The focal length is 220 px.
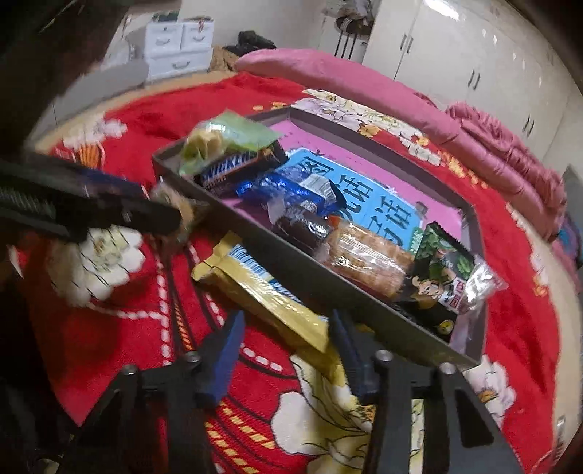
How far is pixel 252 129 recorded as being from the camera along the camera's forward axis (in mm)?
175

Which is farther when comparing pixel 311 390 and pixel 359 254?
pixel 359 254

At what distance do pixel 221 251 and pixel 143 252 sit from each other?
63 mm

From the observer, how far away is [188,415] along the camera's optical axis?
0.155ft

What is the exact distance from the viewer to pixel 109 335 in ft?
0.309

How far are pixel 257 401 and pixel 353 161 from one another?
271 mm

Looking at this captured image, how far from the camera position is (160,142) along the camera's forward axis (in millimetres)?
233

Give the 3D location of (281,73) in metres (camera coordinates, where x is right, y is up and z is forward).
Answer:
(-0.022, 0.567, 0.530)

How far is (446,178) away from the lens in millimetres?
279

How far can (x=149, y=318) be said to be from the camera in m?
0.108

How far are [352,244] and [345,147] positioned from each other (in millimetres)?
197

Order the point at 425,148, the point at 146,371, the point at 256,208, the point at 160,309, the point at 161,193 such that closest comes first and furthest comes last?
the point at 146,371
the point at 160,309
the point at 161,193
the point at 256,208
the point at 425,148

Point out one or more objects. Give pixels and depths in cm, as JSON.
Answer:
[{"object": "cracker pack", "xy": [368, 259], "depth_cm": 13.5}, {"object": "yellow packet", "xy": [262, 292], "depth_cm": 11.8}, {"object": "dark green packet", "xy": [441, 270], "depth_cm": 11.1}]

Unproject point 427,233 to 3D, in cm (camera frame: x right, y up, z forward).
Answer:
(8.9, 1.4, 12.3)

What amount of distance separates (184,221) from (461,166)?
0.554m

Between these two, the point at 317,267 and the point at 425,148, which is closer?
the point at 317,267

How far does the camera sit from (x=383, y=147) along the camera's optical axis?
0.825 ft

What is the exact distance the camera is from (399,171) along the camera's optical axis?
255 millimetres
